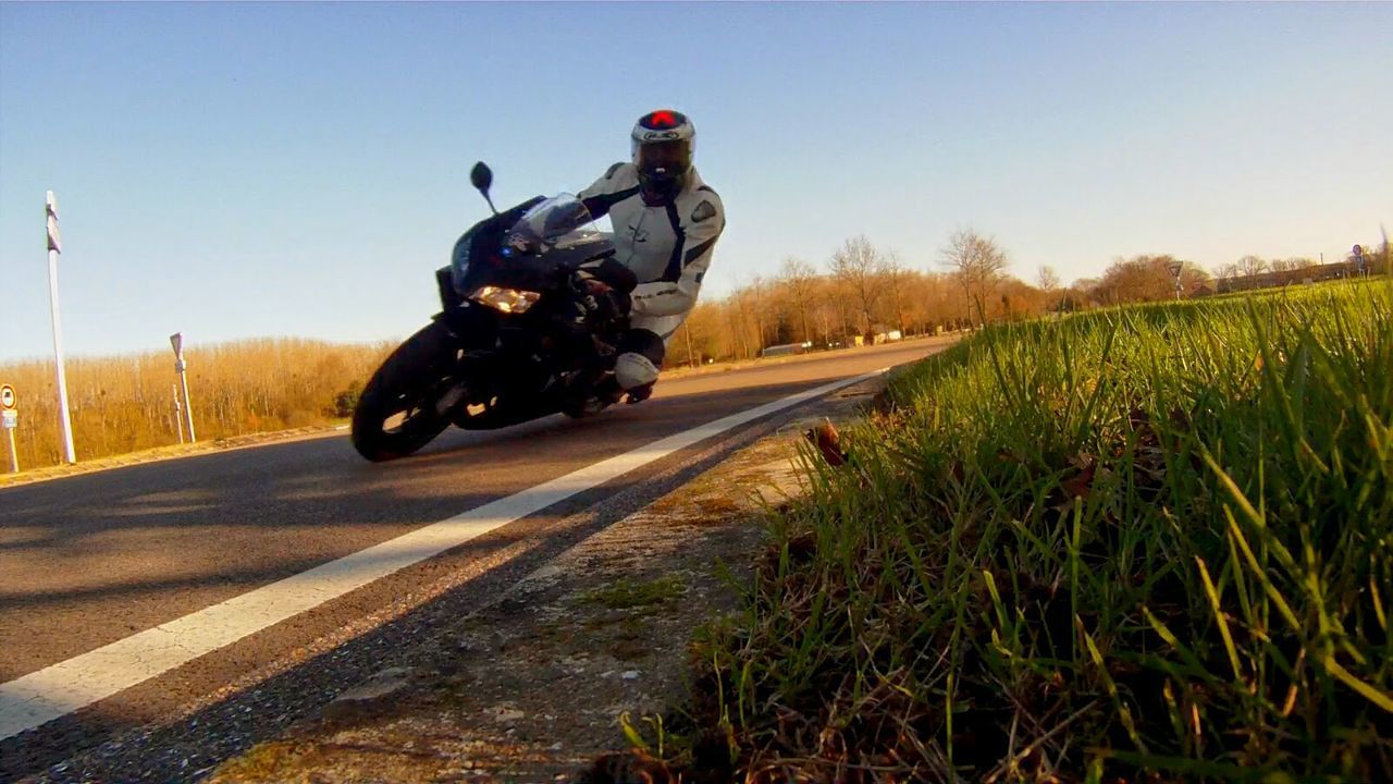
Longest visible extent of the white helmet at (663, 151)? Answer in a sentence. I'd guess 35 centimetres.
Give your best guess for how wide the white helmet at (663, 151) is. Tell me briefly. 24 centimetres or so.
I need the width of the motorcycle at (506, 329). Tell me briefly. Somewhere near 69 centimetres.
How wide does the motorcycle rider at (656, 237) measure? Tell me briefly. roughly 52 centimetres
